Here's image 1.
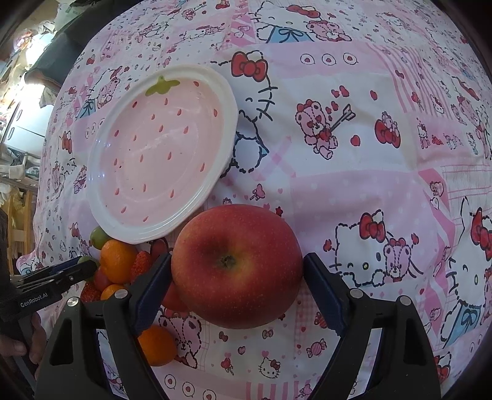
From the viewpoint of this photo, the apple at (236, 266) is 8.5 cm away.
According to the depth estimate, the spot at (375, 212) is 10.1 cm from the camera.
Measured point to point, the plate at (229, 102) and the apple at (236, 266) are 13.0 cm apart.
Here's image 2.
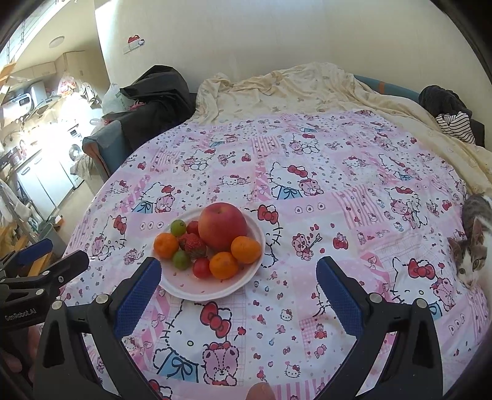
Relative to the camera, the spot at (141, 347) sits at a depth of 17.6 cm.
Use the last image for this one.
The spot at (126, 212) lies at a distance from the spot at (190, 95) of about 112.9 cm.
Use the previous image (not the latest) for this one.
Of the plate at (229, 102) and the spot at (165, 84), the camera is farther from the spot at (165, 84).
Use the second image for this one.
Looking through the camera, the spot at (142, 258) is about 32.0 cm away.
